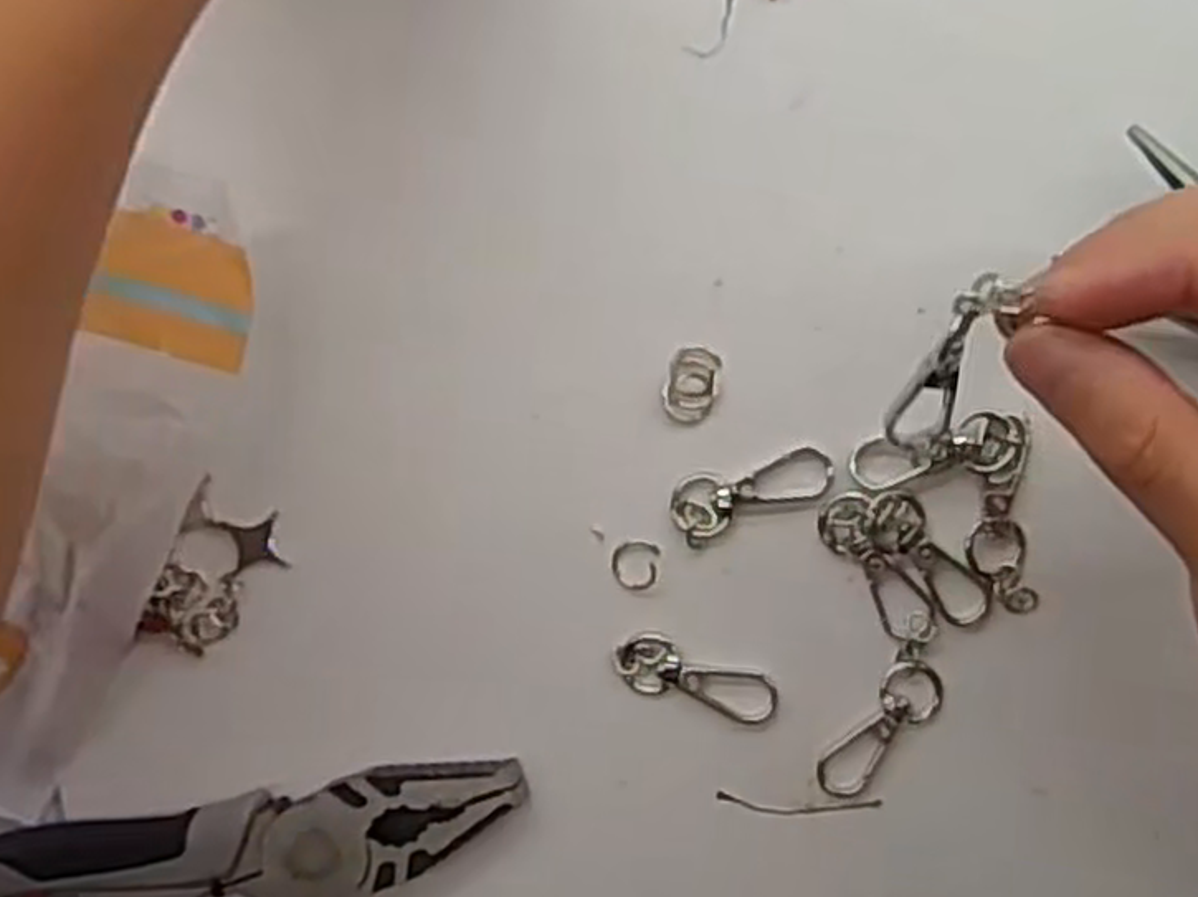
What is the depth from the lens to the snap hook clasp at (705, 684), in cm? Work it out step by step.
Opposite edges: (612, 653), (778, 708)
Physical size parallel to the image plane ≈ 4.4 cm
Size in the image = √((778 − 612)² + (708 − 653)²) = 175 px
Focal length ≈ 1220 px
Distance = focal length × physical size ÷ size in the image = 1220 × 4.4 ÷ 175 = 30.7 cm
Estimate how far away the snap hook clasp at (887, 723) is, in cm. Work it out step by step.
Opposite edges: (932, 666), (827, 802)
Physical size parallel to the image plane ≈ 4.3 cm
Size in the image = √((932 − 827)² + (802 − 666)²) = 172 px
Distance = focal length × physical size ÷ size in the image = 1220 × 4.3 ÷ 172 = 30.5 cm
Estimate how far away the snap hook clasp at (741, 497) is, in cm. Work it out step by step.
Opposite edges: (671, 525), (833, 463)
Physical size parallel to the image plane ≈ 4.3 cm
Size in the image = √((833 − 671)² + (525 − 463)²) = 173 px
Distance = focal length × physical size ÷ size in the image = 1220 × 4.3 ÷ 173 = 30.3 cm
